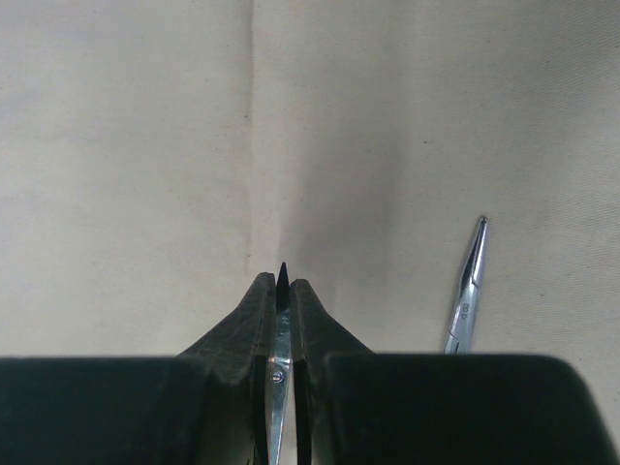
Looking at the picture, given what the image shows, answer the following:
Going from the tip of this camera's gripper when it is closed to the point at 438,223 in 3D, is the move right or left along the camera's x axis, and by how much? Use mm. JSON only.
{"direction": "right", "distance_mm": 54}

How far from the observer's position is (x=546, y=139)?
128 mm

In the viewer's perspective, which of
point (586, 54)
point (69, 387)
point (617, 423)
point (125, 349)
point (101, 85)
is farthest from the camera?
point (125, 349)

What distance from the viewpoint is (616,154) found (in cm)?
12.4

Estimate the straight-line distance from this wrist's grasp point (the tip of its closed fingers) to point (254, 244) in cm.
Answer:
2.9

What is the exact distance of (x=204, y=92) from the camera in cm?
15.6

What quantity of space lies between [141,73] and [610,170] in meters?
0.165

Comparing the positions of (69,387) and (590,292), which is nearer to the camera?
(69,387)

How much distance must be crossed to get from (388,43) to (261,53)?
0.044m

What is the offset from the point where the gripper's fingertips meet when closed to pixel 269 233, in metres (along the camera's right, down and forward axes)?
(-0.006, -0.019, 0.018)

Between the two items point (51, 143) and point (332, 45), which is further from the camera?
point (51, 143)

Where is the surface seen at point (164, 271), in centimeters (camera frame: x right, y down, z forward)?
(-6.7, 1.8, 18.9)

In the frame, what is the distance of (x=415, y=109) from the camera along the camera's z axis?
0.137m

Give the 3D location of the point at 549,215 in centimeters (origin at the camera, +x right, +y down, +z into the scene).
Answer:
(7.5, -0.5, 13.5)

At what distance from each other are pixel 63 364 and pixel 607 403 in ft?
0.575

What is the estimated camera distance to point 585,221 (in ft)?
0.434

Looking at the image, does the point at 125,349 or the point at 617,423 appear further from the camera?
the point at 125,349

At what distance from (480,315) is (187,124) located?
5.15 inches

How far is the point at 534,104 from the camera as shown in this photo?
0.127 m

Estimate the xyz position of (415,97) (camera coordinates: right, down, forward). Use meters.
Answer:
(0.033, -0.043, 0.136)

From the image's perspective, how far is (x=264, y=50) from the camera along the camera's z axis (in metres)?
0.145

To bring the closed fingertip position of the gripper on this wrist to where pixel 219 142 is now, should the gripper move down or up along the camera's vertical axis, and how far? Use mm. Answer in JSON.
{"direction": "up", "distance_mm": 55}

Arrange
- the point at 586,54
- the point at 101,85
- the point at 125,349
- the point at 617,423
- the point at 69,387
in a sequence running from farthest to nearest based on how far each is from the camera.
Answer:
the point at 125,349 > the point at 101,85 > the point at 617,423 > the point at 586,54 > the point at 69,387

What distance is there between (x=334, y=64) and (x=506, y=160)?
0.063 metres

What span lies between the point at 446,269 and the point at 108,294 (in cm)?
16.0

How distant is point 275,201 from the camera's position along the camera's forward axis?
16.2 centimetres

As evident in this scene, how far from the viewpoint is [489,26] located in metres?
0.124
